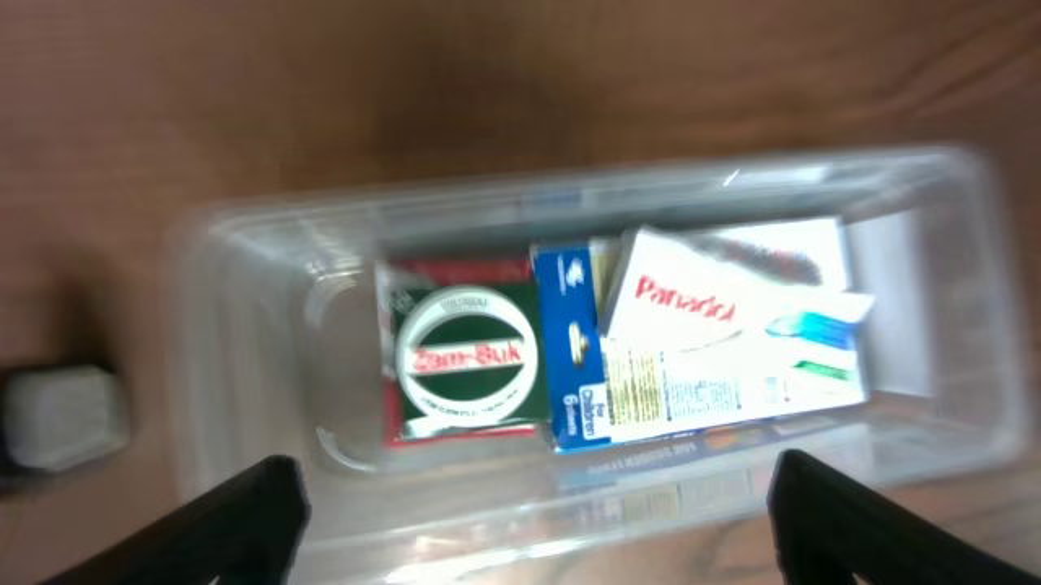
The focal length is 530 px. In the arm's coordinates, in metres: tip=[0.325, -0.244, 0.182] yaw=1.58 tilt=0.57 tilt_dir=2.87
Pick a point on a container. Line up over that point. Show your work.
Container: at (443, 509)
Spot straight below the gripper: (468, 402)
Gap right in the picture ≈ -0.008 m
Gap up in the picture ≈ -0.063 m
Picture right, in the arm's axes = (cos(yaw), sin(yaw)) = (cos(1.58), sin(1.58)) = (-0.009, 1.000)
Picture up, in the arm's axes = (-sin(yaw), cos(yaw)) = (-1.000, -0.009)
Move = gap right · picture right + gap up · picture up = -0.008 · (-0.009, 1.000) + (-0.063) · (-1.000, -0.009) = (0.063, -0.007) m
New position = tip + move = (0.325, -0.244) + (0.063, -0.007) = (0.388, -0.251) m
Length of the move = √(0.063² + (-0.007)²) = 0.063 m
Lined up before the move (within 0.02 m)? 0.063 ≥ 0.02, so no
